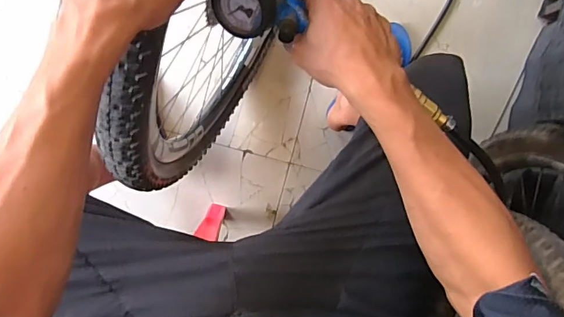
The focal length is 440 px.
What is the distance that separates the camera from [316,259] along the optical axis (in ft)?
1.598

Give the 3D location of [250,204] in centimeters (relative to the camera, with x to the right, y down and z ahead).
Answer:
(-7.2, 10.6, 103.2)

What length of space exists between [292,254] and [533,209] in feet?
1.481

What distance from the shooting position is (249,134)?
3.397 ft

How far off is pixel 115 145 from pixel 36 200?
169mm

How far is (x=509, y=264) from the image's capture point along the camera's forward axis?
350 millimetres

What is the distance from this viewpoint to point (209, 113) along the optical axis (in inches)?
33.59

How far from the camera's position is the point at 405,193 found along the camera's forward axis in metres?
0.404

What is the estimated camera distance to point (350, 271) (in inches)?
18.97

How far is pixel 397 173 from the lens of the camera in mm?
400

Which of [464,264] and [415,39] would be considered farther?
[415,39]

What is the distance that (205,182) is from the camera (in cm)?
102.6

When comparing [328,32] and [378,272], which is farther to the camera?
[378,272]

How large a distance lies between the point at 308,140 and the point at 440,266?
0.652 metres

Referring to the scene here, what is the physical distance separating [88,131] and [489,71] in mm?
948

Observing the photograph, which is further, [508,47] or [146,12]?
[508,47]

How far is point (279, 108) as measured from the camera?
1.036 meters

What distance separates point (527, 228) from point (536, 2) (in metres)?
0.658

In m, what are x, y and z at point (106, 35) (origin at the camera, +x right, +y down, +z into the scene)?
(-0.125, -0.089, 0.319)

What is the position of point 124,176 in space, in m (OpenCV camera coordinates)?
(-0.186, 0.021, 0.531)

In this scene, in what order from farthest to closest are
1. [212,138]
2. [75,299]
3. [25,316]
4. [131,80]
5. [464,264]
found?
[212,138] → [75,299] → [131,80] → [464,264] → [25,316]

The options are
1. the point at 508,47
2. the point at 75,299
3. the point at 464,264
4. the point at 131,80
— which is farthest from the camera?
the point at 508,47

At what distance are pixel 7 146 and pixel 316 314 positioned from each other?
0.328 metres
